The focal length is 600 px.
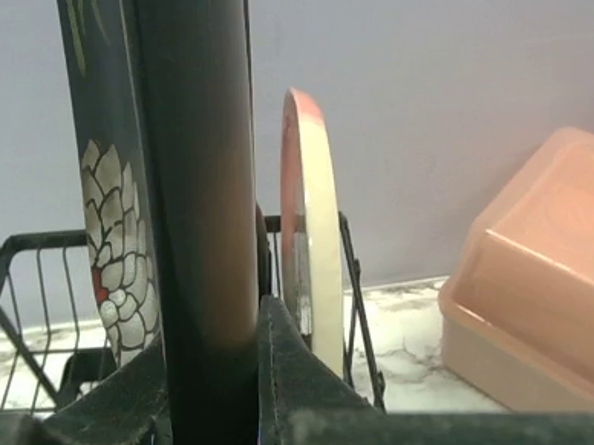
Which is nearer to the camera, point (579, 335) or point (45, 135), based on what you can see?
point (579, 335)

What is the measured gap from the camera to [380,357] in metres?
0.666

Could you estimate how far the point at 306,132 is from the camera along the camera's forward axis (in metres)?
0.295

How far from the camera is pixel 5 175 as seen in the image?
1.824 feet

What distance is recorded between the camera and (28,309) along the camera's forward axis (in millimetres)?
688

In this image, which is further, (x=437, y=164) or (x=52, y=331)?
(x=52, y=331)

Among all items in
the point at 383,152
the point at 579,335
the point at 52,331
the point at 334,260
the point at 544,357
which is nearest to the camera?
the point at 334,260

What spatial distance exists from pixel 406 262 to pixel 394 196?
4.45 inches

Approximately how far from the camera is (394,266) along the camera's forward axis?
741 millimetres

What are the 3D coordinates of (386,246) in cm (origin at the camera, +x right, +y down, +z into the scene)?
(10.4, 2.9, 71.5)

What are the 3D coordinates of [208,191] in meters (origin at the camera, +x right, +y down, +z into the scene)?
(-0.012, -0.004, 0.080)

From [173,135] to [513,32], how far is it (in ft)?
1.765

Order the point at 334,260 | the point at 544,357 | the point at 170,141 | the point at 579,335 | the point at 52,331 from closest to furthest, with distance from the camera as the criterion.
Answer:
1. the point at 170,141
2. the point at 334,260
3. the point at 579,335
4. the point at 544,357
5. the point at 52,331

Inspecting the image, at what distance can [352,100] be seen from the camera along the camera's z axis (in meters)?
0.566

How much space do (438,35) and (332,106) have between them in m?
0.110

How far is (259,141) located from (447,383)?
321 millimetres

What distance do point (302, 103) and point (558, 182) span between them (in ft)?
1.061

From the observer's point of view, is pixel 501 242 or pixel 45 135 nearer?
pixel 501 242

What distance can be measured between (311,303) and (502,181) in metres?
0.464

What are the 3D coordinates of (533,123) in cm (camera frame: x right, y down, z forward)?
(23.8, -10.0, 62.2)

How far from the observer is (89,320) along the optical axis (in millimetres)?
708

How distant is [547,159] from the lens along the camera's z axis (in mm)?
565

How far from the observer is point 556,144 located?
58.0 centimetres
